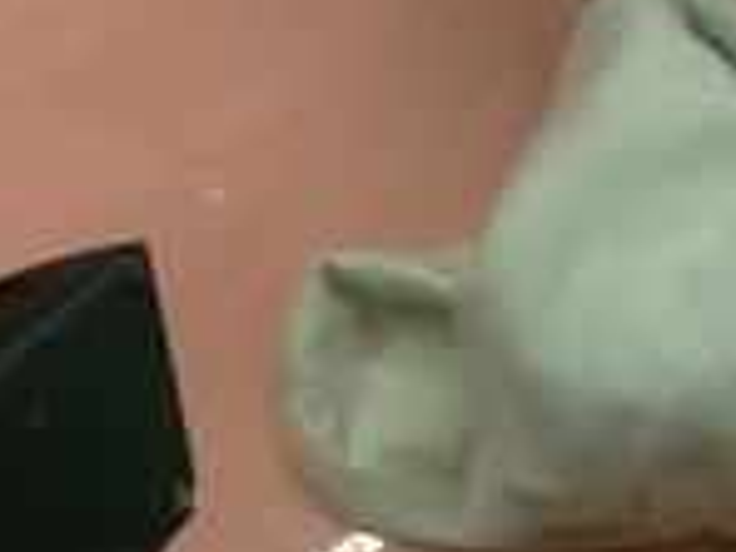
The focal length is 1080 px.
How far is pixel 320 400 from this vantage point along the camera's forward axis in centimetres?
18.9

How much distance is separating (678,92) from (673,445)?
5.3 cm

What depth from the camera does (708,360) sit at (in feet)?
0.447

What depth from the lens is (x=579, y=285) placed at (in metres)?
0.145

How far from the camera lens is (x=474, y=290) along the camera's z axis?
0.150 metres

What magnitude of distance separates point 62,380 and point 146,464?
1.1 cm

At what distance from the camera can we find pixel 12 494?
7.4 cm

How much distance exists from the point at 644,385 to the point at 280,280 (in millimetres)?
92

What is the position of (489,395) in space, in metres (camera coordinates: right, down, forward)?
(0.017, 0.017, 0.150)

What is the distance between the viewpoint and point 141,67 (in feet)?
0.794

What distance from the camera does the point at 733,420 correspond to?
13.5 cm

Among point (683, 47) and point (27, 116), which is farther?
point (27, 116)

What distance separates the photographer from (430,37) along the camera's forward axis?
234 mm

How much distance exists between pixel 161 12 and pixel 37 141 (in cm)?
3.7

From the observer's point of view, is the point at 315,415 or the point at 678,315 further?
the point at 315,415

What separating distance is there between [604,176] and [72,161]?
12.1cm

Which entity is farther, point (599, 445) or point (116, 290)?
point (599, 445)

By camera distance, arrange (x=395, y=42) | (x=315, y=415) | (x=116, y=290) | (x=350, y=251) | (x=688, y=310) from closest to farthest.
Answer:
(x=116, y=290)
(x=688, y=310)
(x=315, y=415)
(x=350, y=251)
(x=395, y=42)

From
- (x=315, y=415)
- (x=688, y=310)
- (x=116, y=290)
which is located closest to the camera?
(x=116, y=290)

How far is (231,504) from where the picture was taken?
0.195 metres

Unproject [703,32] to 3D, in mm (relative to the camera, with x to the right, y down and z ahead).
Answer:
(52, -38, 163)

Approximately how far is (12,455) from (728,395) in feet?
0.300

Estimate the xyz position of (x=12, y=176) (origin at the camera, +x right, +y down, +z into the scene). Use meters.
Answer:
(-0.066, -0.018, 0.235)
